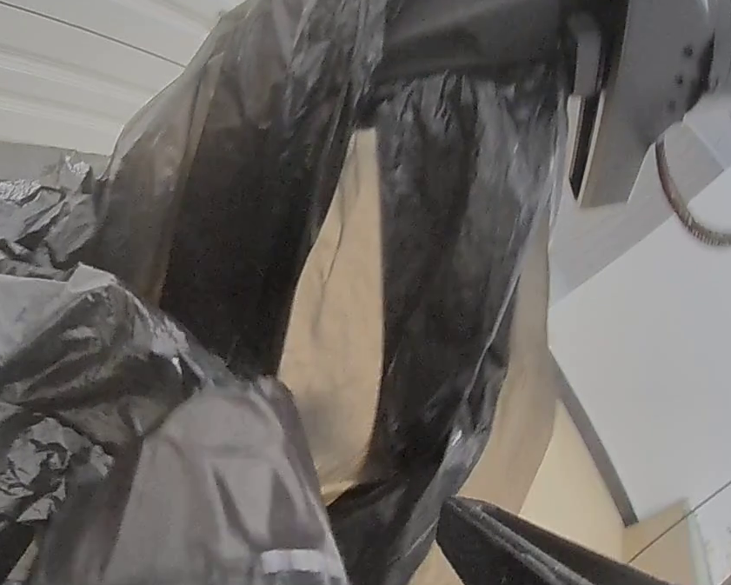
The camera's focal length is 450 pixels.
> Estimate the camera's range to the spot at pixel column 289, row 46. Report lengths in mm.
Its depth is about 83 mm.
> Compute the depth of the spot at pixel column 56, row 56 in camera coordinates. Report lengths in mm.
Roughly 405 mm.
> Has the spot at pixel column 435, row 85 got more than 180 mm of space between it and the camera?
No
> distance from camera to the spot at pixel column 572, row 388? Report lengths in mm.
The camera is 2074 mm from the spot at pixel column 572, row 388.
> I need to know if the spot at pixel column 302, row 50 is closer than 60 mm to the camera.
No
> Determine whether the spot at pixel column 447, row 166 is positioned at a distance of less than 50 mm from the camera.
No
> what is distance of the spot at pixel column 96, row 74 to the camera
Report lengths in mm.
About 462 mm from the camera.
